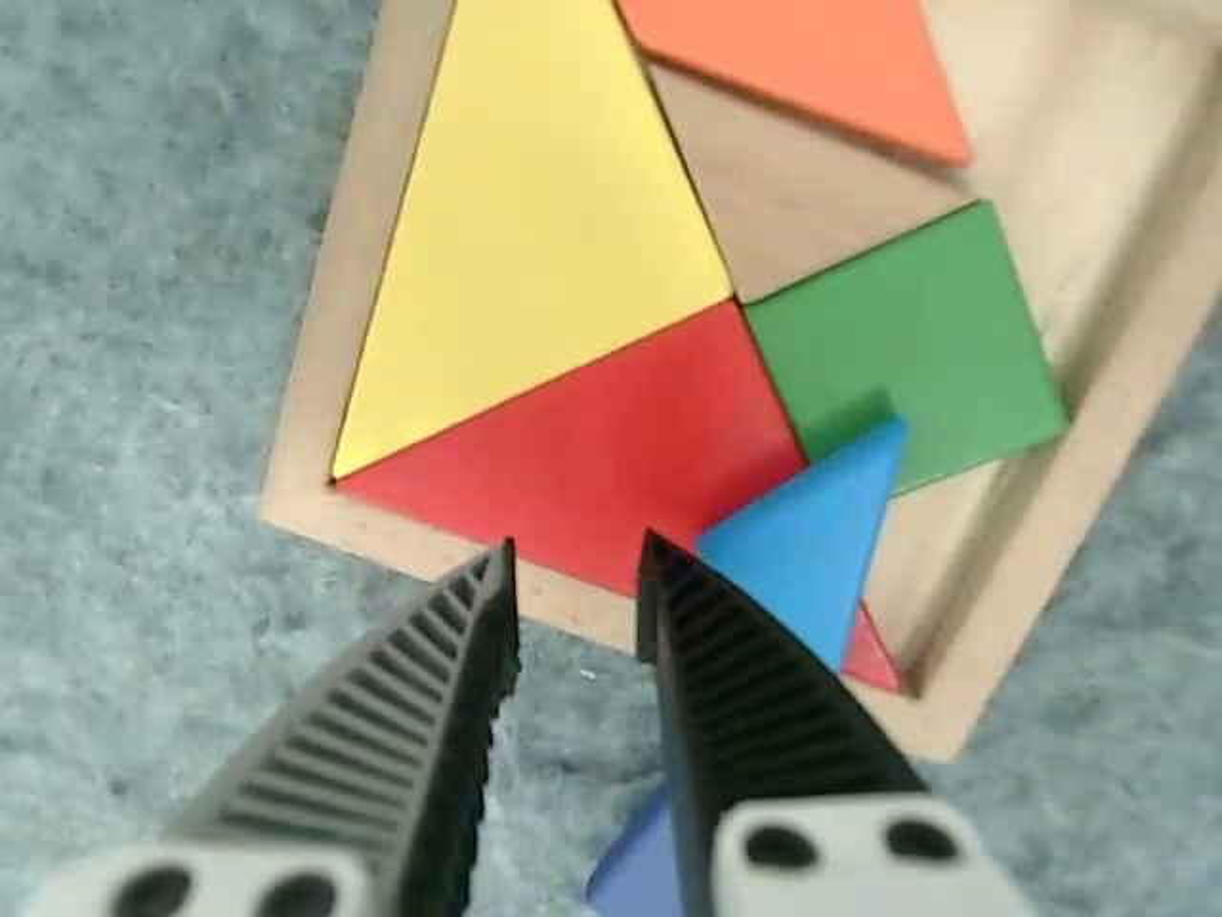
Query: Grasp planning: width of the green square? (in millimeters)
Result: 35 mm
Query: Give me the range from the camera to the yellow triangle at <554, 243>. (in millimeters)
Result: 124 mm
